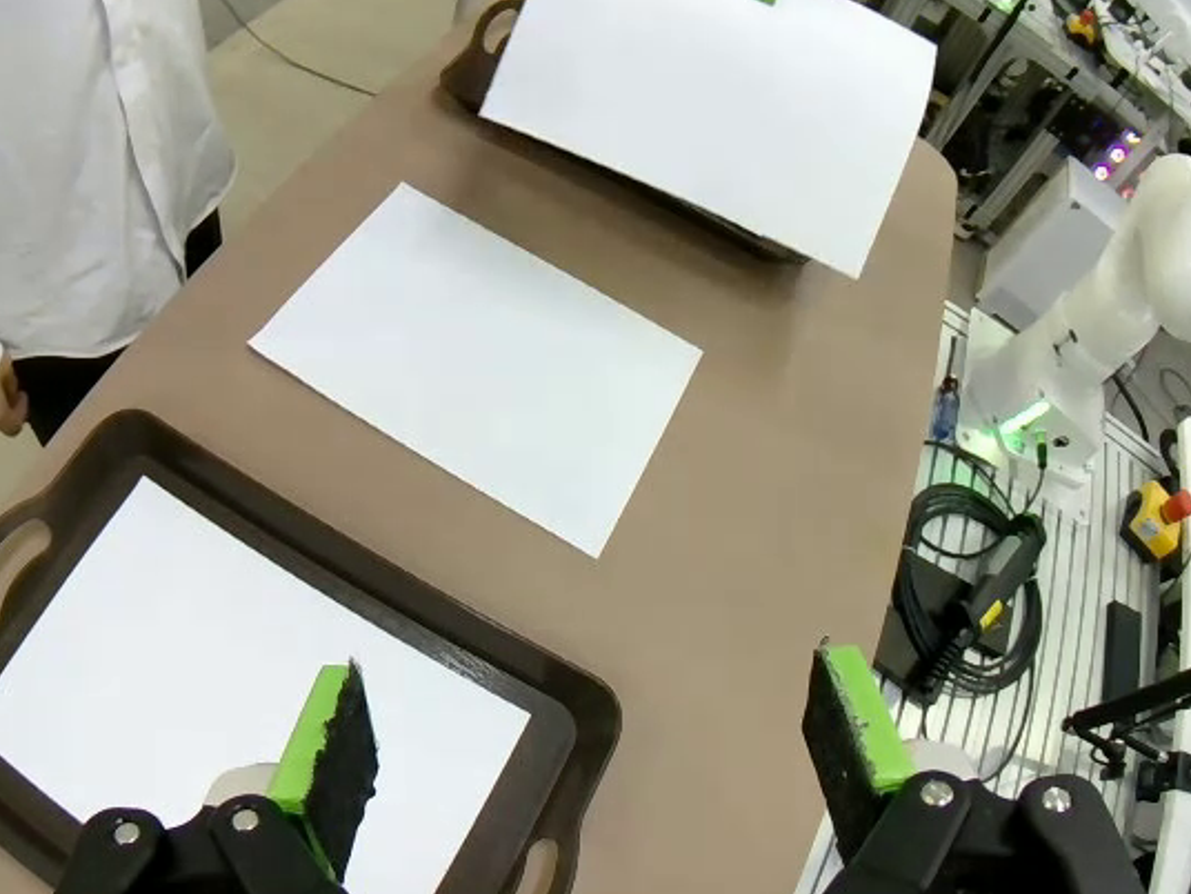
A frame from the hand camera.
Depth of the sheet @ 174,657 from the viewer (inches)? A rough figure will do.
17 in.
How far is the tray @ 549,779 located from the sheet @ 174,657 (inches)? A rough figure will do.
10 in.
How long do you think the paper @ 489,361 is (inches)? A rough figure will do.
12 in.
Depth of the tray @ 549,779 from the viewer (inches)? A rough figure will do.
18 in.
